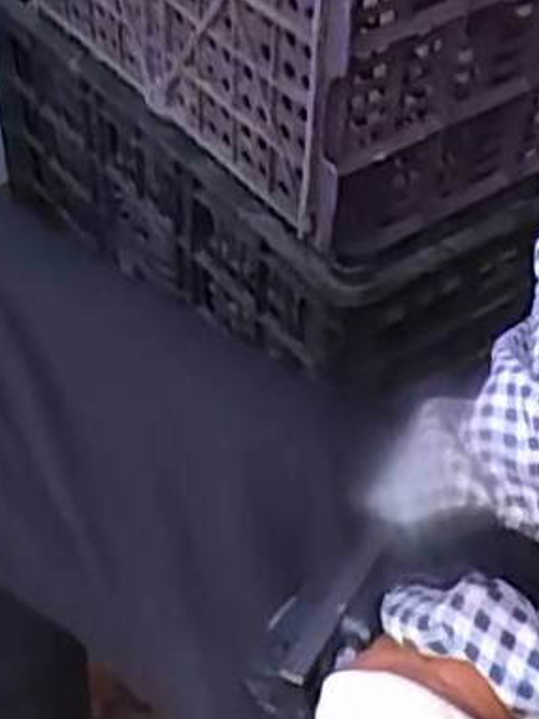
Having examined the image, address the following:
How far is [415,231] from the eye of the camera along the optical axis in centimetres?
73.9

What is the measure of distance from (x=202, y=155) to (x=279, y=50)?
0.137 meters

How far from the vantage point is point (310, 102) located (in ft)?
1.945

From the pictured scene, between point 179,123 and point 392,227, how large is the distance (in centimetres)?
16.2

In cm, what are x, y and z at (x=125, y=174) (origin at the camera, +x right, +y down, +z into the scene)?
(-11.1, -14.3, 83.0)

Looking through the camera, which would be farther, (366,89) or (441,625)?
(366,89)

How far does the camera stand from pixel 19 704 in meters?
0.523

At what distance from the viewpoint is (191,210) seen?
75.5 cm

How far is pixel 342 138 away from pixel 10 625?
0.314 m

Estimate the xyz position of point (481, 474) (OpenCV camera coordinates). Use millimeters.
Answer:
(66, 35, 332)

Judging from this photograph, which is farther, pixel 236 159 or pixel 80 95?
pixel 80 95

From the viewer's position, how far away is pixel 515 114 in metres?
0.725

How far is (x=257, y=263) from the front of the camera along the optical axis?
0.722m

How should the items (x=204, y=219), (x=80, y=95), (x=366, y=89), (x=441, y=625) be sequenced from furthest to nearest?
(x=80, y=95), (x=204, y=219), (x=366, y=89), (x=441, y=625)

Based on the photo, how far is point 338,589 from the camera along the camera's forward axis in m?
0.352

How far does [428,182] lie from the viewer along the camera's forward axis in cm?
71.3

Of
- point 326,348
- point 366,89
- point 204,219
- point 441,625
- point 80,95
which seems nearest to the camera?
point 441,625

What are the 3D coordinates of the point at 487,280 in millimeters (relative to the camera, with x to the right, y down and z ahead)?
(152, -55, 737)

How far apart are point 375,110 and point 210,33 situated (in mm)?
115

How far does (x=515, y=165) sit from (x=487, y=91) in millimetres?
99

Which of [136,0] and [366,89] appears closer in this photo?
[366,89]

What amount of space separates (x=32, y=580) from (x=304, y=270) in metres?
0.280

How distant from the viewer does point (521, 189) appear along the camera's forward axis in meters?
0.797
